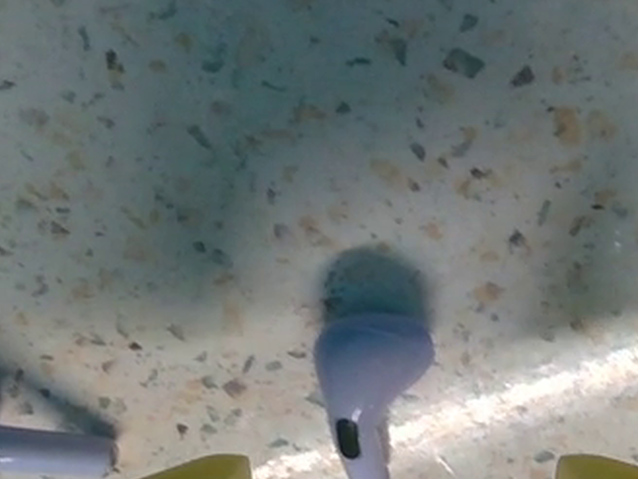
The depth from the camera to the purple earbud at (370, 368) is 0.10 m.
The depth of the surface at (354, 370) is 0.10 m.
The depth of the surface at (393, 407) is 0.12 m.
